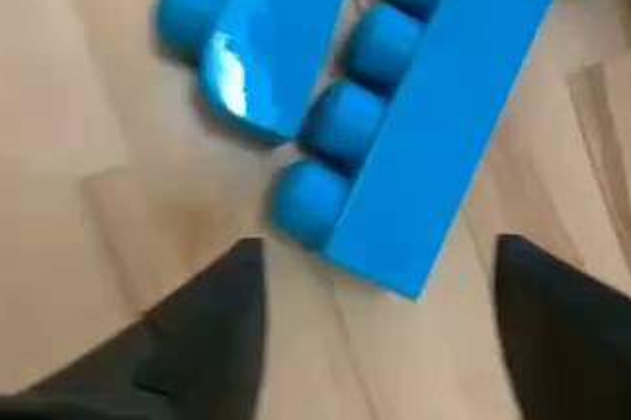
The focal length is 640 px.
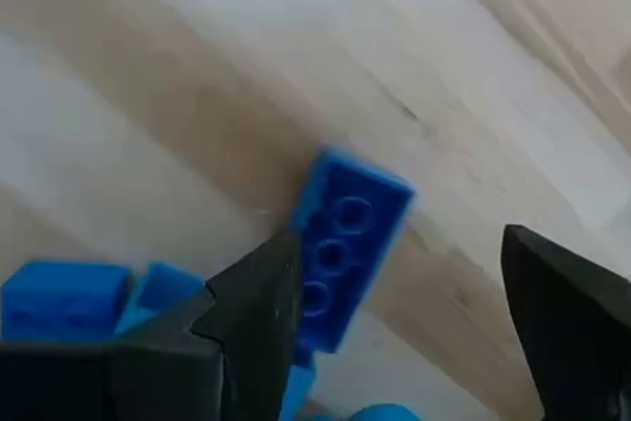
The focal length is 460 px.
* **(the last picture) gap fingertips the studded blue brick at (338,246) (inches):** 1.8
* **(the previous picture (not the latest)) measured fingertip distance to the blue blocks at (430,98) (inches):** 4.8
